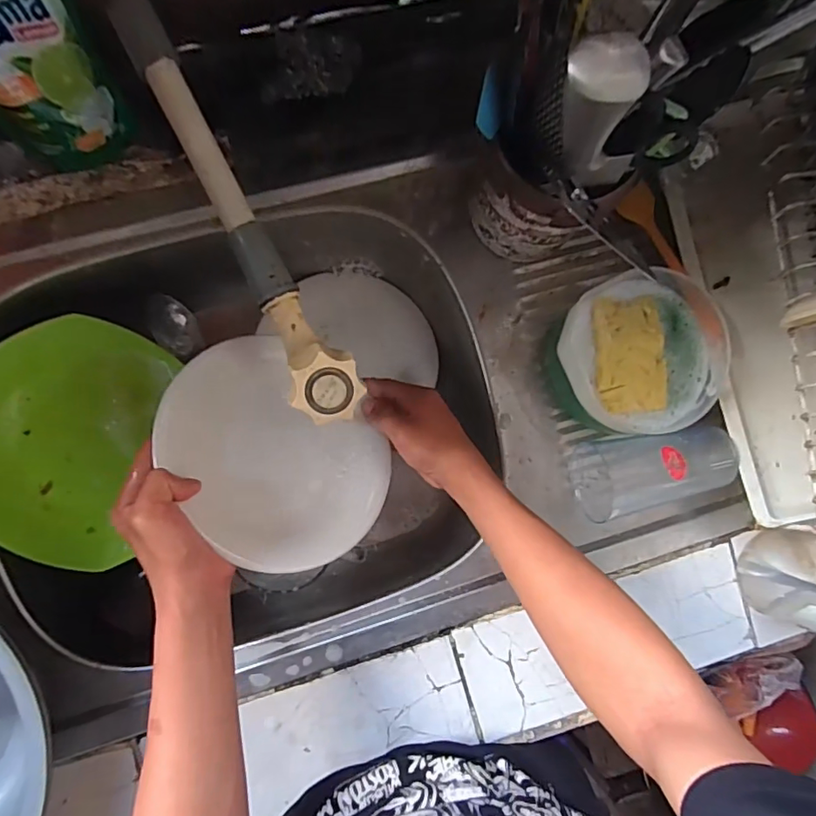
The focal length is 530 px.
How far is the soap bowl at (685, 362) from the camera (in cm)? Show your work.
Endpoints: (556, 351), (730, 351)
True size ≈ 16.5 cm
Size in pixels = 730 - 556 = 174 px
Depth = focal length · true size / size in pixels = 530 · 16.5 / 174 = 50.3 cm
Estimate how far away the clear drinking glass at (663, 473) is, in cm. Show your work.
Endpoints: (572, 489), (733, 444)
True size ≈ 15.7 cm
Size in pixels = √((733 - 572)² + (489 - 444)²) = 167 px
Depth = focal length · true size / size in pixels = 530 · 15.7 / 167 = 49.8 cm
